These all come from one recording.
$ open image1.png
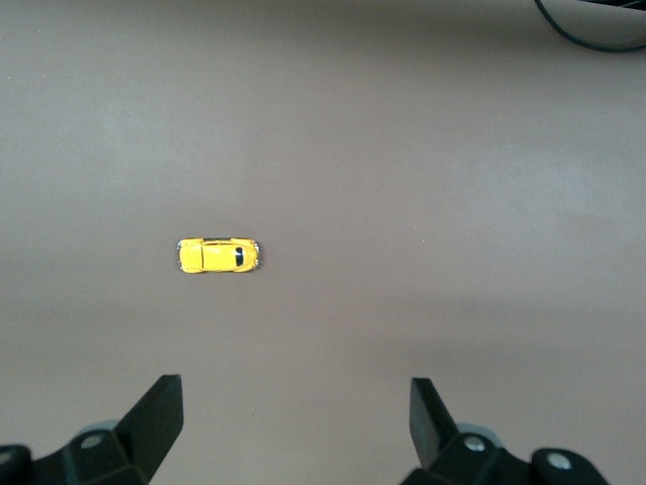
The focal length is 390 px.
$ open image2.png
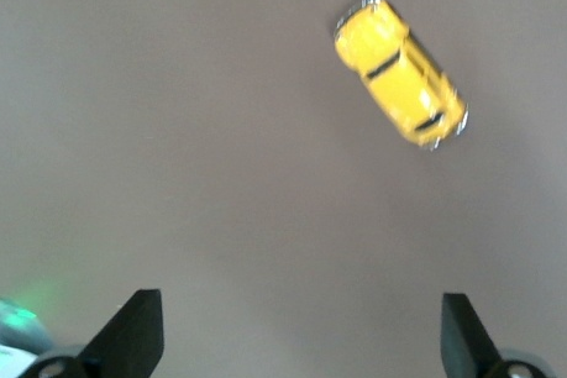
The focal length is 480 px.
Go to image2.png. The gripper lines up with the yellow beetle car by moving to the right.
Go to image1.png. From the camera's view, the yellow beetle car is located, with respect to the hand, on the left.
